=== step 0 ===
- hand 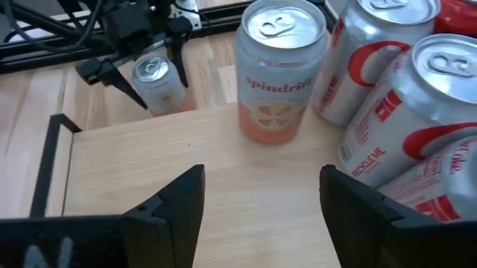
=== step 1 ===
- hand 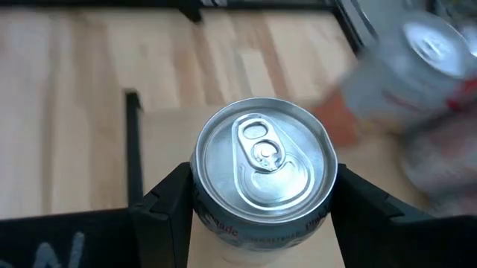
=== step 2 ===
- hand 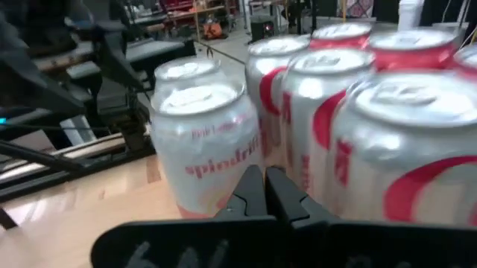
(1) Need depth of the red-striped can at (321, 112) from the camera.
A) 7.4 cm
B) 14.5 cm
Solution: B) 14.5 cm
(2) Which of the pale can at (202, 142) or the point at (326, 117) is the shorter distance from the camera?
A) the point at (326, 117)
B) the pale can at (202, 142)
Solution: B) the pale can at (202, 142)
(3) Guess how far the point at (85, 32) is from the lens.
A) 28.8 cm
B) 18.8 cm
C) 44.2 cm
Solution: A) 28.8 cm
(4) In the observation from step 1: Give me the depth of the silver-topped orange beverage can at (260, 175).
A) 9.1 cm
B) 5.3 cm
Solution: A) 9.1 cm
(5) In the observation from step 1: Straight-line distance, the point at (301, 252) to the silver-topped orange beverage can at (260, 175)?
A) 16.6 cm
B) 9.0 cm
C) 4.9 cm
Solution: A) 16.6 cm
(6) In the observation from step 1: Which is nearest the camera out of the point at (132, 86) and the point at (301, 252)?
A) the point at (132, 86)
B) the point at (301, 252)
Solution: B) the point at (301, 252)
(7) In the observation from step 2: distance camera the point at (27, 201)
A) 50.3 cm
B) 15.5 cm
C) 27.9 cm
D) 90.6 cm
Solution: A) 50.3 cm
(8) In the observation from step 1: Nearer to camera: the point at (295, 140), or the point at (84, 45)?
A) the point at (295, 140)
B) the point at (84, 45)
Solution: A) the point at (295, 140)
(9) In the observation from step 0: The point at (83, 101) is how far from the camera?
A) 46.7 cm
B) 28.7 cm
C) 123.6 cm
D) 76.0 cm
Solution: A) 46.7 cm
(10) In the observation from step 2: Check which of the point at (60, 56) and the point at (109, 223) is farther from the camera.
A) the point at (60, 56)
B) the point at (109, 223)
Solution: A) the point at (60, 56)
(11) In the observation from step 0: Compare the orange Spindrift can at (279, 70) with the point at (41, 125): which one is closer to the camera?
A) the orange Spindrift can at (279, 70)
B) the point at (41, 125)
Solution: A) the orange Spindrift can at (279, 70)
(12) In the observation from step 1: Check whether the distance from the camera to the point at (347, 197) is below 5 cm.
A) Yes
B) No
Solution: B) No
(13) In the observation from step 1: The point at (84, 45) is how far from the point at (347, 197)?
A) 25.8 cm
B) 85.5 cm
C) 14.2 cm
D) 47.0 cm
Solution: D) 47.0 cm
